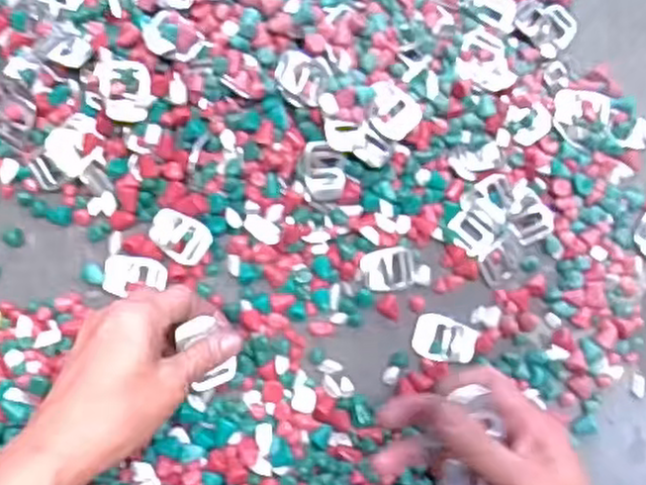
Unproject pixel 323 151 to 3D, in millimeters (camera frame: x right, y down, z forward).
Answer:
(1, -59, 490)

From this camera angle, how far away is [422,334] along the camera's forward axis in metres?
0.513

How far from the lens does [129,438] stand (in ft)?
1.114

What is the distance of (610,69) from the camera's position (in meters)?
0.573

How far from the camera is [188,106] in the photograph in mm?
482

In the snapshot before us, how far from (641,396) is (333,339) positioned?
0.216 m

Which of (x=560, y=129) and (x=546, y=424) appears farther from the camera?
(x=560, y=129)

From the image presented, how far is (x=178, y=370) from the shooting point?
37.4 cm

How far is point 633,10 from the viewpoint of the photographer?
576 millimetres

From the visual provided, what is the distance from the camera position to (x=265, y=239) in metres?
0.504

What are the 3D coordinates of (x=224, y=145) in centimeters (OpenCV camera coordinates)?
(-6.5, -6.3, 48.8)

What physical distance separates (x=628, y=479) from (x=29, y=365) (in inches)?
15.73

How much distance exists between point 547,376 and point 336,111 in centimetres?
22.7

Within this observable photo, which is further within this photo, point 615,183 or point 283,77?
point 615,183

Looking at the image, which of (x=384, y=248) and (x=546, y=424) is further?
(x=384, y=248)

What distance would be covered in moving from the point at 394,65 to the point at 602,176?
0.563 feet

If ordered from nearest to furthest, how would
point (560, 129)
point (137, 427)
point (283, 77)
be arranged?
1. point (137, 427)
2. point (283, 77)
3. point (560, 129)

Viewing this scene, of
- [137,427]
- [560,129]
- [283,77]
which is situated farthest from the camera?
[560,129]

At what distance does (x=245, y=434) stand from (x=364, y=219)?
6.45 inches

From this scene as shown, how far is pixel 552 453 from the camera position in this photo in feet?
1.197

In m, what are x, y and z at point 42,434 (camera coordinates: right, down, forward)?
(-0.125, 0.085, 0.326)

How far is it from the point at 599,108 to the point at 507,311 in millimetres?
166

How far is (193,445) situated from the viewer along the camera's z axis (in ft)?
1.483
